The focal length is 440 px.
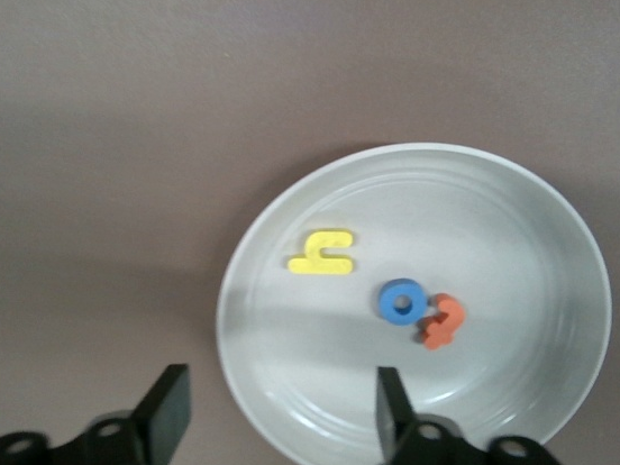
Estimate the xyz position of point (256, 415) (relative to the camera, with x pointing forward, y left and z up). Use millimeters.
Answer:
(245, 30, -103)

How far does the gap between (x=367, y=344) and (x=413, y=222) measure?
7.5 cm

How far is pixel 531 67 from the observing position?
0.675 ft

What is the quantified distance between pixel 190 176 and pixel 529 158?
0.576 feet

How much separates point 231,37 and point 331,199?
3.64 inches

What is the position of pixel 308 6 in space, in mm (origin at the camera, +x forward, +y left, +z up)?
(203, 1, 107)

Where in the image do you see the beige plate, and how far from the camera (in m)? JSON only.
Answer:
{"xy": [535, 236], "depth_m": 0.217}

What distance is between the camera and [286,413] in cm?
25.5

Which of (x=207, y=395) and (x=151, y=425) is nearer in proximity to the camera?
(x=151, y=425)

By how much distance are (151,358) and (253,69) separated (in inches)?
7.05

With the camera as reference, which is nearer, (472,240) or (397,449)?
(397,449)

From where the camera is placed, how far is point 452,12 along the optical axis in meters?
0.201

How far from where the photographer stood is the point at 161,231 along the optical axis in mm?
240

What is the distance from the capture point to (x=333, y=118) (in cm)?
21.8

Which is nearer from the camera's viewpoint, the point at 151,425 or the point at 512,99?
the point at 151,425

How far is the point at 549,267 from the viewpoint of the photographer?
22.2 centimetres

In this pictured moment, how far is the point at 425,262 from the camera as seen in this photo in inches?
9.08

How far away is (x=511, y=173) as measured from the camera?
200mm
